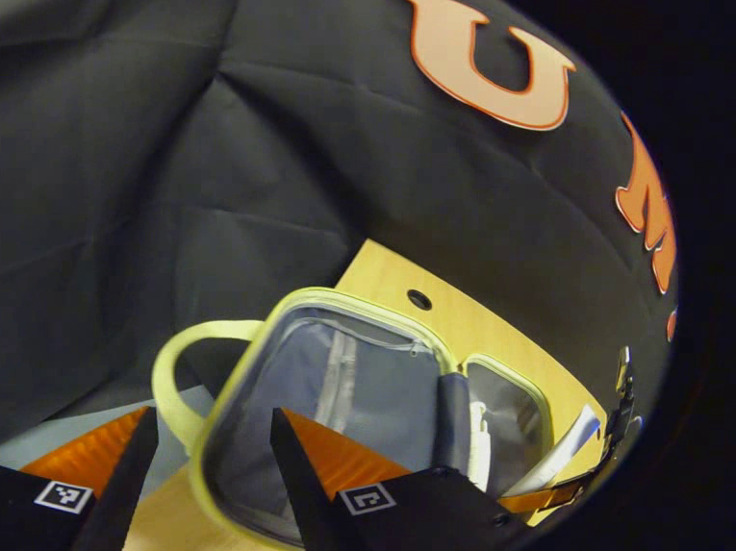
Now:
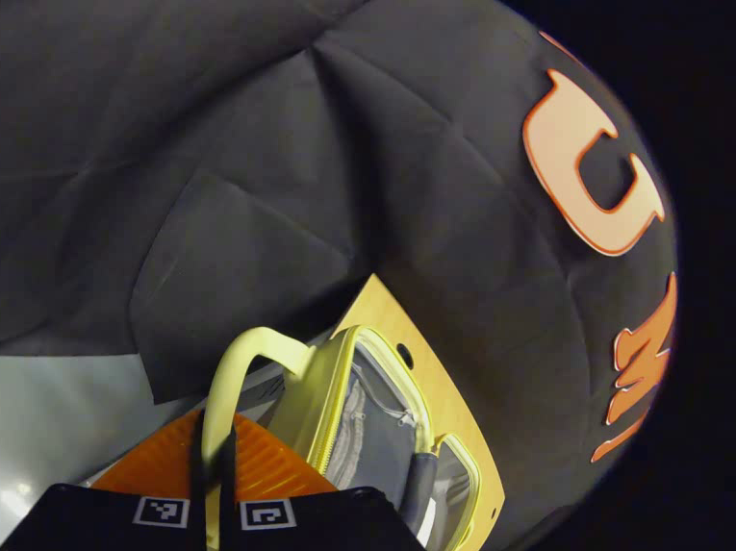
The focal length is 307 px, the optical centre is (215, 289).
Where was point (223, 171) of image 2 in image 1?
[200, 201]
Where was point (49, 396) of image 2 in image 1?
hidden
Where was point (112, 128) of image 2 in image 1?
[91, 195]
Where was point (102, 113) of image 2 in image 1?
[78, 187]
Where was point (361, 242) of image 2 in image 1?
[342, 216]
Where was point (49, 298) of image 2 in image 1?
[102, 352]
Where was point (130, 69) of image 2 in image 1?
[81, 147]
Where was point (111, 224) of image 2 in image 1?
[128, 273]
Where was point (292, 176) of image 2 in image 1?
[259, 183]
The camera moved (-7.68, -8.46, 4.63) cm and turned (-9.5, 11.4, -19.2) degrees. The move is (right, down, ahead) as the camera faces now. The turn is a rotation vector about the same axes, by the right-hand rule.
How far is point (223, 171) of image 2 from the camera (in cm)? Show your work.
Match in image 1: (200, 201)
Lens distortion: too large to triangulate
Estimated depth ≈ 53.6 cm
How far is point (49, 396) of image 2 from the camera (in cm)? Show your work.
Match in image 1: hidden, so can't triangulate
Estimated depth ≈ 80.2 cm
